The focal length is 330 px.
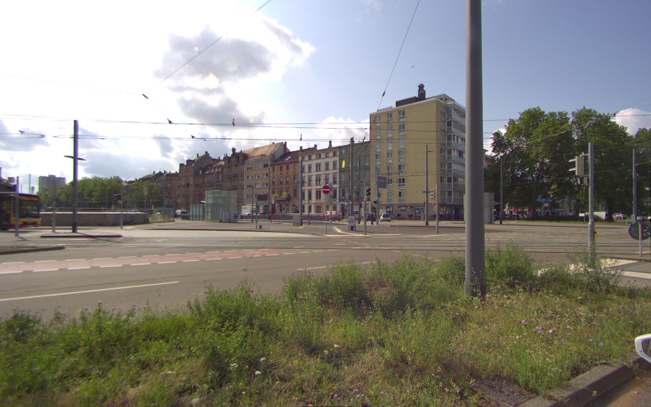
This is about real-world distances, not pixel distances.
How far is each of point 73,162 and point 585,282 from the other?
2698 cm

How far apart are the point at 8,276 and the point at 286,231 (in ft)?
57.0

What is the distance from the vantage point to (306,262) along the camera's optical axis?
9.74 meters

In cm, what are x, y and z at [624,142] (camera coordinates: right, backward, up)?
(4997, -5636, 1023)

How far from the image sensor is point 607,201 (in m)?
66.1

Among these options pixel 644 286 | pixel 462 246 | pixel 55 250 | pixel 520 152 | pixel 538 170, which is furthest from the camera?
pixel 538 170

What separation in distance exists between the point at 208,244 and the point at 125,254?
12.2 feet

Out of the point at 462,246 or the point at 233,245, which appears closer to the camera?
the point at 462,246

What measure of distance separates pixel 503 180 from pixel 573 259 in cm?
5880

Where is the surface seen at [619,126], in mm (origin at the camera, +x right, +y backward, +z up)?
(57242, -65601, 15025)

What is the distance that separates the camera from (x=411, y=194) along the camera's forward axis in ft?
221

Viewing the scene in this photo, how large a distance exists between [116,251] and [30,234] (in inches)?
495

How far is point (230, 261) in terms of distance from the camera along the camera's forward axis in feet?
32.5

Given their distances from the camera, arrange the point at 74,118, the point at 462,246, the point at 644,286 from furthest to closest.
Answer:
the point at 74,118 → the point at 644,286 → the point at 462,246

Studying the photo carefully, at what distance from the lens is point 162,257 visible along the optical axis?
10.4 metres

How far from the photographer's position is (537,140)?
58904mm

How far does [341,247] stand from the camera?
13.9 m

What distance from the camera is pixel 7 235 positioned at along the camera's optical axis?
19.2 m

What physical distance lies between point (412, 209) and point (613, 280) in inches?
2431

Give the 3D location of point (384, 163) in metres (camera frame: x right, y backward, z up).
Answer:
(12.17, -71.80, 8.84)

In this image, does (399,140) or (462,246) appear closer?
(462,246)

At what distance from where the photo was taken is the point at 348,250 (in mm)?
12892

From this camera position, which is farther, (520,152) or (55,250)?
(520,152)
